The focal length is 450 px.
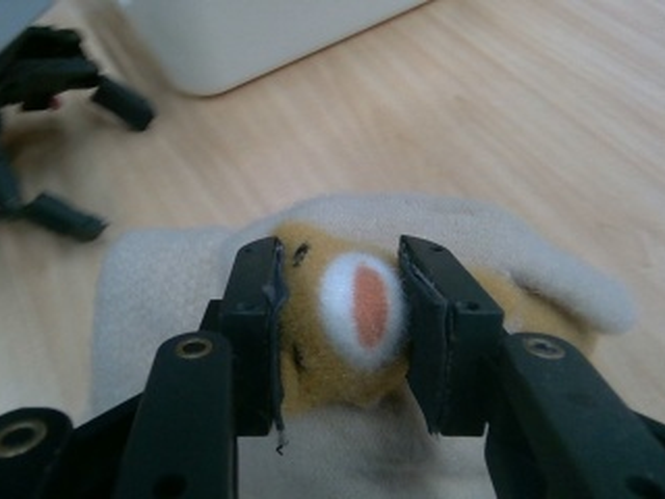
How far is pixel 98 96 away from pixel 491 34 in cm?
28.8

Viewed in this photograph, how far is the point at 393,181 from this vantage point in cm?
27.9

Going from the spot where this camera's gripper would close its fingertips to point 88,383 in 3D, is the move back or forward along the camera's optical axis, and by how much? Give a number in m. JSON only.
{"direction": "forward", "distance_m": 0.105}

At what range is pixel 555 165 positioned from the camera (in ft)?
0.928

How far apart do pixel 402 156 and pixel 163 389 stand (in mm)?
252

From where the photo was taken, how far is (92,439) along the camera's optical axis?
59 mm

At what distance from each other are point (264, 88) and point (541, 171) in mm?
195

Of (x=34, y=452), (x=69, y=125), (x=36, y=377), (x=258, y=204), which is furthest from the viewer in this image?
(x=69, y=125)

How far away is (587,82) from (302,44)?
199mm

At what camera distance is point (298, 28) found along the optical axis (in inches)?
12.52

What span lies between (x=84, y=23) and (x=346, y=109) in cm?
25.5

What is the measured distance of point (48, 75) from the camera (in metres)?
0.252

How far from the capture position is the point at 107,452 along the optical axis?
0.196 ft

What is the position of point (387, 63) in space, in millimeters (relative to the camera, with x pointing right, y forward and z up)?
(40, 336, 137)

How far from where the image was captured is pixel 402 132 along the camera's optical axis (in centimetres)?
30.0

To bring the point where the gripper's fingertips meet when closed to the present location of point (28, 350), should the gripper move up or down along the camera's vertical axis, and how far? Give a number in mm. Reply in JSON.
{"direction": "down", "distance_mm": 45}

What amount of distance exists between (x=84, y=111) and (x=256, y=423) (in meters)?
0.326

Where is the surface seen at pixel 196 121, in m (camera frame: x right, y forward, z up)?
(-0.097, 0.313, 0.091)

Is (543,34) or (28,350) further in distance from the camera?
(543,34)

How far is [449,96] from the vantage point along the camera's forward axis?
316 millimetres

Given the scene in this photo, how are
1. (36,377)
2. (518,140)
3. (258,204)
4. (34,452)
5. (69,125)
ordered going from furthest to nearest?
(69,125) > (518,140) > (258,204) > (36,377) > (34,452)

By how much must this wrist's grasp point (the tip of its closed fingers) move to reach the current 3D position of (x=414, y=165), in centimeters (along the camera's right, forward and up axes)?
(5.0, 17.3, 6.1)

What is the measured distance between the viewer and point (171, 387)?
0.060 metres

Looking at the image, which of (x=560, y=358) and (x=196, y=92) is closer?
(x=560, y=358)

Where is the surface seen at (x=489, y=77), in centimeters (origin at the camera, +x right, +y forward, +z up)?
(10.9, 32.4, 12.0)

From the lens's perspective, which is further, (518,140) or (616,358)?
(518,140)

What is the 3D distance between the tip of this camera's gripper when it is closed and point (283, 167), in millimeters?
189
